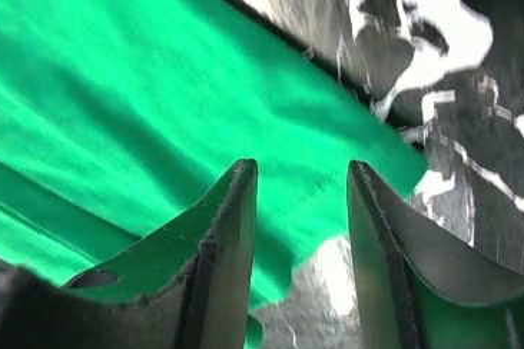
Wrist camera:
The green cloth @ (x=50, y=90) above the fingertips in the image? Yes
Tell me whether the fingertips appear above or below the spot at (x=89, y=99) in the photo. Below
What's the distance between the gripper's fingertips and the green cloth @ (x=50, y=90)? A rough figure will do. About 4 inches
